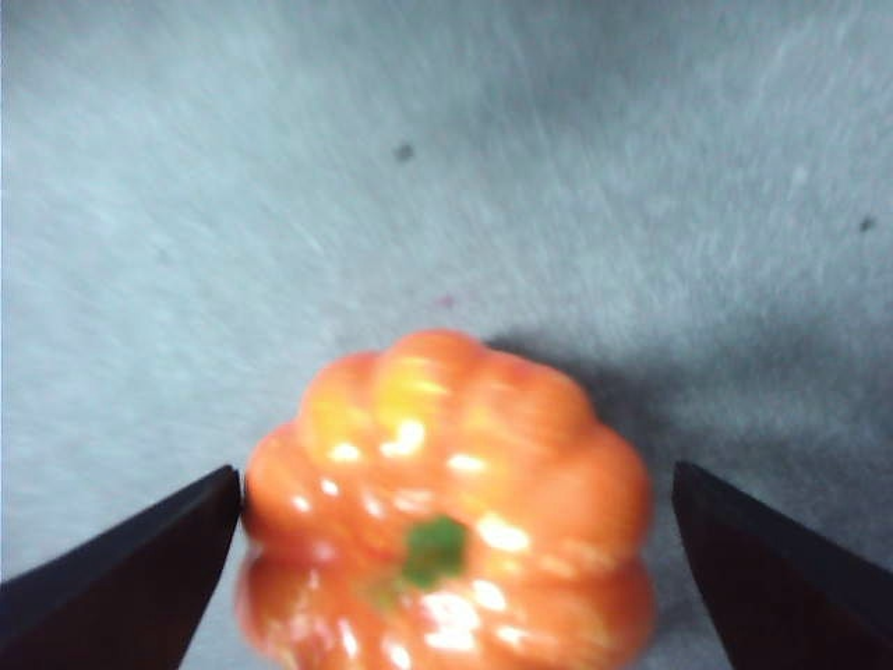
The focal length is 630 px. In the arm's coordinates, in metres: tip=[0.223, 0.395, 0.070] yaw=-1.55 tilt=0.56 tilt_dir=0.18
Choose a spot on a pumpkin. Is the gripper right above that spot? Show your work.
Pumpkin: pixel (447, 432)
Going straight down, the gripper lands at: (462, 484)
Offset right in the image: about -0.001 m
Offset up in the image: about 0.010 m
Image right, in the arm's axes = (cos(yaw), sin(yaw)) = (cos(-1.55), sin(-1.55)) = (0.021, -1.000)
Image up, in the arm's axes = (-sin(yaw), cos(yaw)) = (1.000, 0.021)
Move = offset right * image right + offset up * image up = -0.001 * (0.021, -1.000) + 0.010 * (1.000, 0.021) = (0.010, 0.001) m
Target = tip + move = (0.223, 0.395) + (0.010, 0.001) = (0.233, 0.396) m
Length of the move = sqrt(0.010^2 + 0.001^2) = 0.010 m
Lined up (within 0.02 m)? 0.010 < 0.02, so yes
